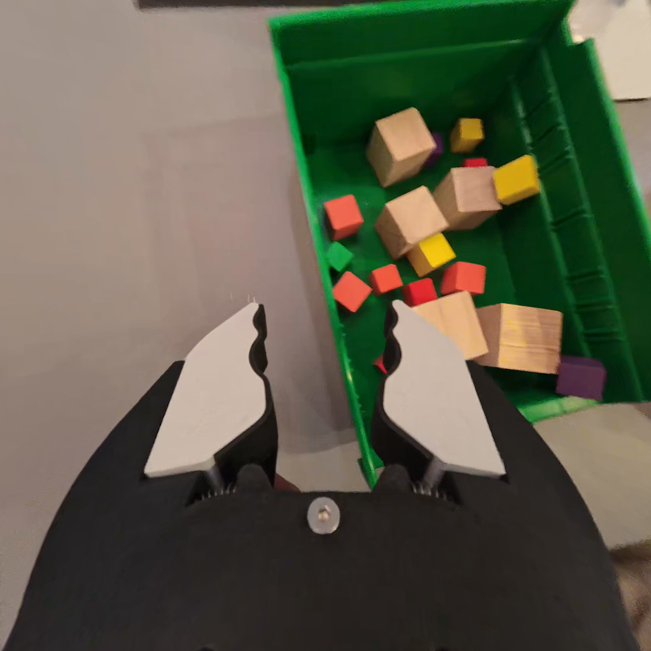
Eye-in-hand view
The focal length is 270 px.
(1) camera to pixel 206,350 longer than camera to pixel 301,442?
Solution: No
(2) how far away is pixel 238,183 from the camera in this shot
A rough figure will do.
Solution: 26 centimeters
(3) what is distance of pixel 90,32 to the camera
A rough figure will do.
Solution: 26 centimeters
